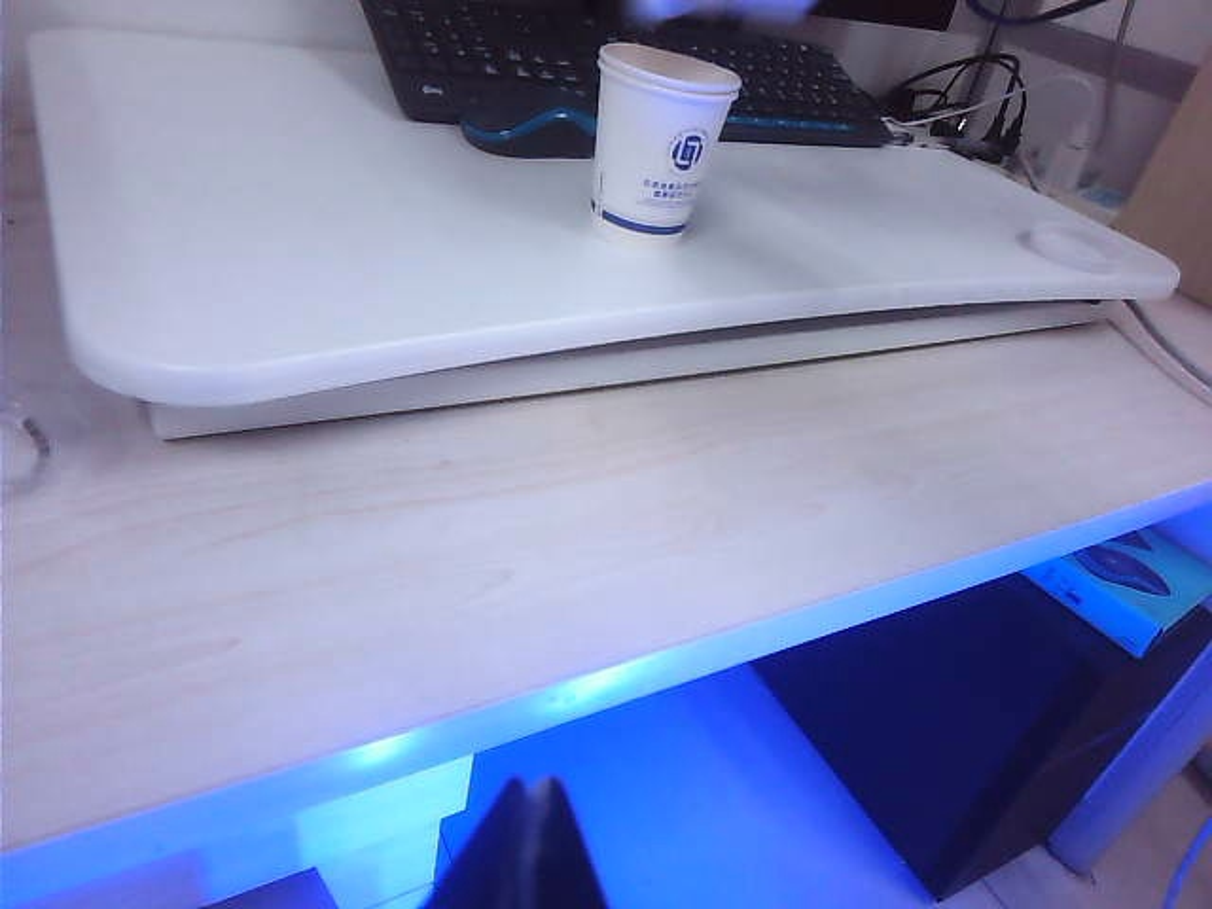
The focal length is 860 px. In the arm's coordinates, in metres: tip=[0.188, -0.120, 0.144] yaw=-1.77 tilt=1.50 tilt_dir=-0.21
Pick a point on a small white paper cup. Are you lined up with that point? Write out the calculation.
Small white paper cup: pixel (663, 103)
Where the gripper would land if lowered straight down: below the picture
Gap right in the picture ≈ 0.028 m
Gap up in the picture ≈ 0.393 m
Picture right, in the arm's axes = (cos(yaw), sin(yaw)) = (cos(-1.77), sin(-1.77)) = (-0.198, -0.980)
Picture up, in the arm's axes = (-sin(yaw), cos(yaw)) = (0.980, -0.198)
Move = gap right · picture right + gap up · picture up = 0.028 · (-0.198, -0.980) + 0.393 · (0.980, -0.198) = (0.380, -0.105) m
New position = tip + move = (0.188, -0.120) + (0.380, -0.105) = (0.568, -0.225) m
Distance to move = √(0.380² + (-0.105)²) = 0.394 m
Lined up (within 0.02 m)? 0.394 ≥ 0.02, so no
